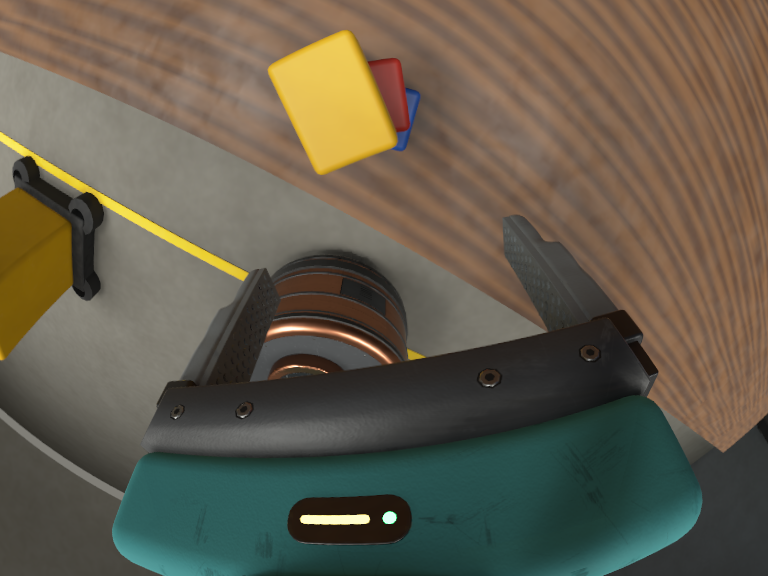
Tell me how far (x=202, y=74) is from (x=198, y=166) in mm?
1036

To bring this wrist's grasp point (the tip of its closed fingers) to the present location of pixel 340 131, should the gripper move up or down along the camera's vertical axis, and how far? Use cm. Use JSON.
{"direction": "up", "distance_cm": 5.7}

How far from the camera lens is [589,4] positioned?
15.4 centimetres

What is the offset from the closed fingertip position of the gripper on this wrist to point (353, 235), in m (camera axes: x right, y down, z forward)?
(-0.110, -0.177, 1.049)

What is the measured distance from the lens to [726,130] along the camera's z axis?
0.188 metres

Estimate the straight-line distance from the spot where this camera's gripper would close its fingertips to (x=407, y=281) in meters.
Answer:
1.163

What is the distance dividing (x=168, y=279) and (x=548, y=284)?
1.591m

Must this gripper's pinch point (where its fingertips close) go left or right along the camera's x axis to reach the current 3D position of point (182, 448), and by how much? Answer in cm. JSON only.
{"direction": "left", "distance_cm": 4.3}

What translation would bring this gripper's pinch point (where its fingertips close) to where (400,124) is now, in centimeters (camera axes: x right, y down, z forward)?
(0.9, -7.4, 1.2)

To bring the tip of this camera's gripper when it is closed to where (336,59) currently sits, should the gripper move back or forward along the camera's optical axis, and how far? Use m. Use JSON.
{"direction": "back", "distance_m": 0.033}

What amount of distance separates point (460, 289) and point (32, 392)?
14.830 ft

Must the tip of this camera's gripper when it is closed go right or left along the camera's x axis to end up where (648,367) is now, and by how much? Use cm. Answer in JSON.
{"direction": "right", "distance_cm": 6.2}

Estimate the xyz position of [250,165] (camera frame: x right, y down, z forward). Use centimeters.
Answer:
(-46.0, -42.2, 104.5)

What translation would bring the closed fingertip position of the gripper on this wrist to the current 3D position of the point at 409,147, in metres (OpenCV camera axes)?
(0.019, -0.090, 0.079)

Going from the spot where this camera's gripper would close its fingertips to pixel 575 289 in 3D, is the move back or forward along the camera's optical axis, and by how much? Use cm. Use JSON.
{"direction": "back", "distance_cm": 6.4}

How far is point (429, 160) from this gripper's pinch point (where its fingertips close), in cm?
12.2

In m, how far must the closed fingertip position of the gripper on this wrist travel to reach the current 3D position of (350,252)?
1.102

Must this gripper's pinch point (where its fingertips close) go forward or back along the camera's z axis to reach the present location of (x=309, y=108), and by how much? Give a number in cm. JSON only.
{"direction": "back", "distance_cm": 2.1}

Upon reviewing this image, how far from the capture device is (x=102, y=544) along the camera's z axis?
3.281 meters

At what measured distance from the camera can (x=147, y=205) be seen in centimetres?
110.7
